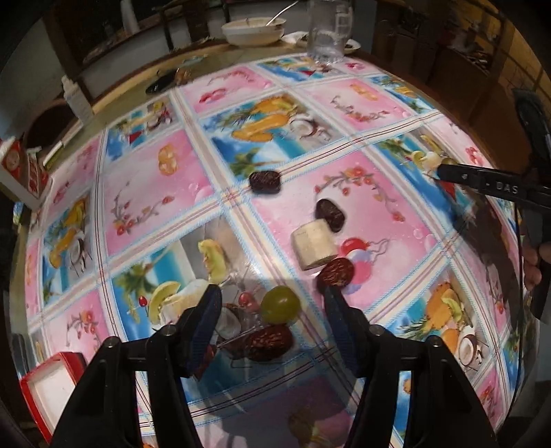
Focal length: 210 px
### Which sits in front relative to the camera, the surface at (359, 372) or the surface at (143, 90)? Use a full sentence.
Checking the surface at (359, 372) against the surface at (143, 90), the one with less depth is the surface at (359, 372).

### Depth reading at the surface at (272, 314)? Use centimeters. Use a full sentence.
The surface at (272, 314) has a depth from the camera of 12.3 centimetres.

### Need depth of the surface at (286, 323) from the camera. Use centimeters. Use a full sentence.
The picture puts the surface at (286, 323) at a depth of 12.6 centimetres.

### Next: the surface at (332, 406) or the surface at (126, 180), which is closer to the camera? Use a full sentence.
Between the surface at (332, 406) and the surface at (126, 180), the one that comes first in depth is the surface at (332, 406).

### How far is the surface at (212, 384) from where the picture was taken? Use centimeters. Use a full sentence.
Relative to the camera, the surface at (212, 384) sits at a depth of 11.8 centimetres.

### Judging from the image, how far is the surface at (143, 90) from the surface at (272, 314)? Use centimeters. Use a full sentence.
distance from the surface at (143, 90) to the surface at (272, 314) is roughly 48.9 centimetres

